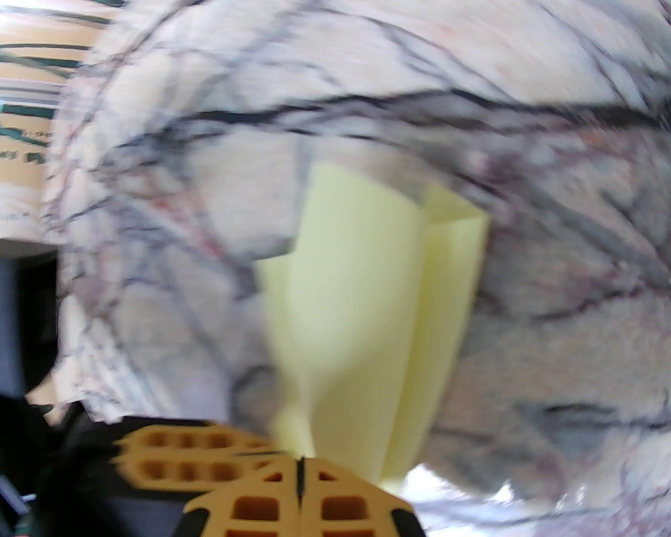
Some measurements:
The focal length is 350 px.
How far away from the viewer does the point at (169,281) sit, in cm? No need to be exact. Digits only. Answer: 17
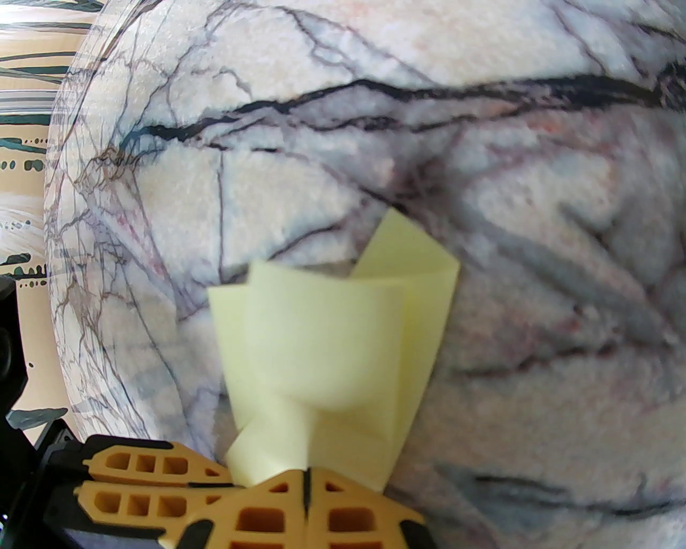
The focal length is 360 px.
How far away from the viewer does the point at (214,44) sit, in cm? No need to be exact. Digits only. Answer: 10
